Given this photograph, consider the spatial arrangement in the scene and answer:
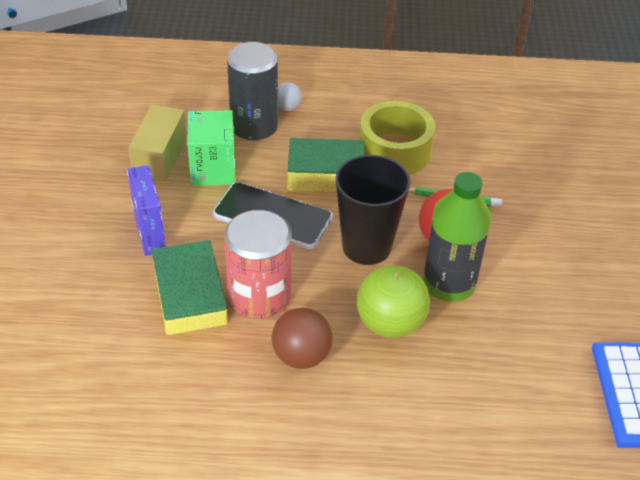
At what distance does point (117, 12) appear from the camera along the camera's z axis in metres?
3.049

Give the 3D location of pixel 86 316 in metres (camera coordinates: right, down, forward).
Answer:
(-0.268, 0.088, 1.127)

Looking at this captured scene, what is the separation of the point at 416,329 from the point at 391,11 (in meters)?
1.892

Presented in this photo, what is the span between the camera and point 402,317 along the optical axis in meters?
1.069

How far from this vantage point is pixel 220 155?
124.6 centimetres

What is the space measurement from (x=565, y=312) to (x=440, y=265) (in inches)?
6.41

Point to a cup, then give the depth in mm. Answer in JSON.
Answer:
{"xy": [366, 220], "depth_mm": 1125}

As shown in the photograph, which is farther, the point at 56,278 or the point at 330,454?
the point at 56,278

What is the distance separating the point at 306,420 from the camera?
3.407 ft

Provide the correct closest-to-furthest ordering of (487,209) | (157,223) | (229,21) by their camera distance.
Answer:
1. (487,209)
2. (157,223)
3. (229,21)

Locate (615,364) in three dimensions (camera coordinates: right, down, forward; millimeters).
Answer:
(325, 137, 1080)

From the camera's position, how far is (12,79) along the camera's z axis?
1.424m

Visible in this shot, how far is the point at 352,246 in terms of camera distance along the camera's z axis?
117.4 cm

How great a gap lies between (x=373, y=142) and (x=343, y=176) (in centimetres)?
14.2

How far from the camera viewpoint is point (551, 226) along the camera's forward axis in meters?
1.248

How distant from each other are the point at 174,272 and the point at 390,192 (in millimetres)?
274

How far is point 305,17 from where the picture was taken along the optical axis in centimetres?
305.9
